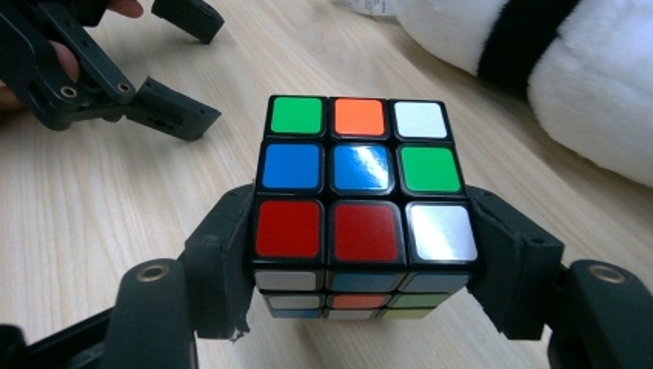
- the cube at <358, 165> distance from lens: 8.7 centimeters
- the cube at <358, 165> / pixel <519, 231> distance: 3.9 centimeters
- pixel <20, 260> camera depth: 15.0 centimeters
- depth reading for pixel <455, 305>: 14.4 centimeters
- greater camera distance (pixel <407, 123>, pixel <231, 17>): pixel <231, 17>
- straight-line distance pixel <407, 123> to pixel <20, 260>: 17.7 centimeters
- pixel <214, 291> depth from viewpoint: 6.5 centimeters
